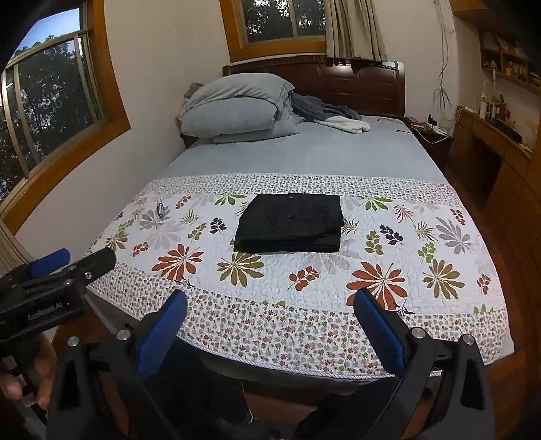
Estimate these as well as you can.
From the lens, the spot at pixel [255, 66] is about 5 feet away.
From the lens, the spot at pixel [300, 139] is about 4 feet away.
From the lens, the spot at pixel [393, 139] is about 4 feet away.
From the lens, the spot at pixel [323, 116] is about 5 feet away.
